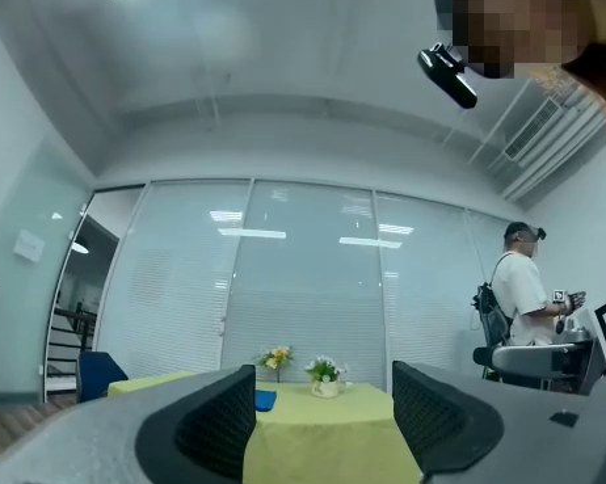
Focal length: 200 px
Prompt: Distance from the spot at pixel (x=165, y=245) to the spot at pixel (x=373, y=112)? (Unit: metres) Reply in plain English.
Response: About 2.63 metres.

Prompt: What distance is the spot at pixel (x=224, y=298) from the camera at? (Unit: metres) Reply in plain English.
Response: About 1.27 metres from the camera.

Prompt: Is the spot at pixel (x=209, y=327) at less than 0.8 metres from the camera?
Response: No.

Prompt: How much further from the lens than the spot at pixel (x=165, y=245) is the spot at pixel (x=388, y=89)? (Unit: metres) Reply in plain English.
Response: Roughly 0.34 metres.

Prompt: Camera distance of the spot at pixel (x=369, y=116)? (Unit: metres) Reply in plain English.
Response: It's about 2.22 metres away.

